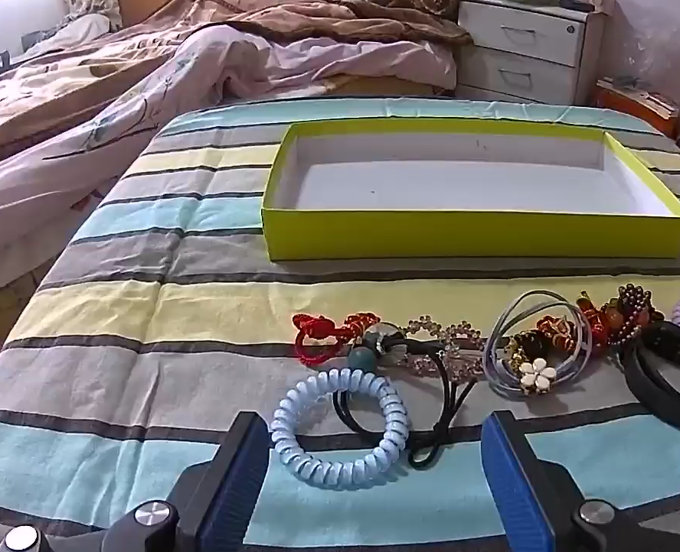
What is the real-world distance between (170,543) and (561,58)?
1431mm

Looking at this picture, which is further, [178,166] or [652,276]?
[178,166]

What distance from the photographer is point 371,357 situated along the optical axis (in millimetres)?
207

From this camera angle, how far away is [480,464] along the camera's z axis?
170 mm

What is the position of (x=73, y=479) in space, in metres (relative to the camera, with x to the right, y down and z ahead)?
(-0.115, 0.084, 0.163)

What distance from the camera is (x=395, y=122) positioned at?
37.8cm

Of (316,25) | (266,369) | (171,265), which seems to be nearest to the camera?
(266,369)

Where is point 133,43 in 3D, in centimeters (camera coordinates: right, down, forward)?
(-78.4, -87.2, 148.6)

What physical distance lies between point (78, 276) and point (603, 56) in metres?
1.756

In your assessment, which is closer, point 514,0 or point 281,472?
point 281,472

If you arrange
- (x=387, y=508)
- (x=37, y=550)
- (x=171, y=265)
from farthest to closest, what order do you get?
(x=171, y=265), (x=387, y=508), (x=37, y=550)

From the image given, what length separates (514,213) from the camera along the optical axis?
25.2 cm

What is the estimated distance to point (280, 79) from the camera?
0.971 m

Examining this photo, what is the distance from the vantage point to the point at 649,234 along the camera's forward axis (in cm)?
25.7

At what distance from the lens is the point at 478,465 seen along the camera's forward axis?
169 mm

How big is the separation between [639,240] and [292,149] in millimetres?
267

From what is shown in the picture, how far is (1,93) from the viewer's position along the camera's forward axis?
1.169 meters

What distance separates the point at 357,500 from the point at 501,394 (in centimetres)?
8.1

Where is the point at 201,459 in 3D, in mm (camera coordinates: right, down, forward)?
(-58, 74, 176)

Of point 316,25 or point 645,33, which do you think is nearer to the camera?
point 316,25

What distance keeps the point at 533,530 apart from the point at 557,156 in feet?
1.230

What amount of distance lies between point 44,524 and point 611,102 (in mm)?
1691

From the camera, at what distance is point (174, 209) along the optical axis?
1.084ft
